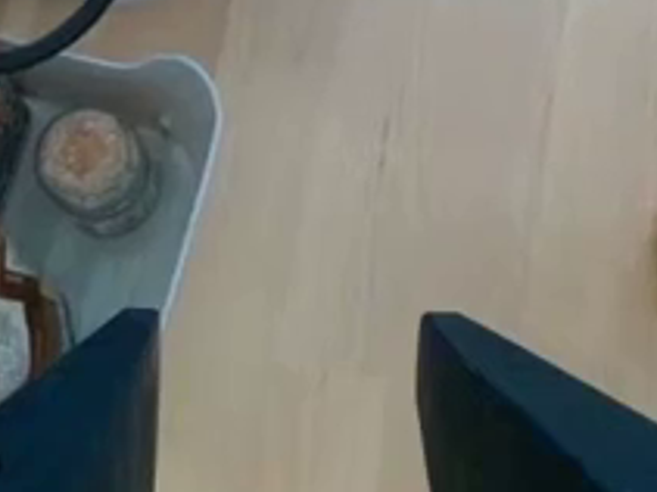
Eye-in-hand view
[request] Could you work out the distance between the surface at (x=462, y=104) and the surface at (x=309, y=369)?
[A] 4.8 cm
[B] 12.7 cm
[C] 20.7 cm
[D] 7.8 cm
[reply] [B]
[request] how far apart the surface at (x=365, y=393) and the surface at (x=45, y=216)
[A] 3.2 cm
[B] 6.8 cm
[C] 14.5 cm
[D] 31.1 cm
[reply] [C]
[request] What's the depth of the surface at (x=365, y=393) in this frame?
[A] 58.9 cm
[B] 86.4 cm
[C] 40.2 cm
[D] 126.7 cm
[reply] [C]
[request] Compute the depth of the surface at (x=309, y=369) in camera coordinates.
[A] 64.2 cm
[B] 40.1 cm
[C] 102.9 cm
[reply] [B]
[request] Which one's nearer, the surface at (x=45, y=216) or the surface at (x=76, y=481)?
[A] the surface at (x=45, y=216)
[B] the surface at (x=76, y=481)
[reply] [B]
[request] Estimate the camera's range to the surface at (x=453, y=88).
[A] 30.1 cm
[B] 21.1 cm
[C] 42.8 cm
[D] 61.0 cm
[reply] [C]
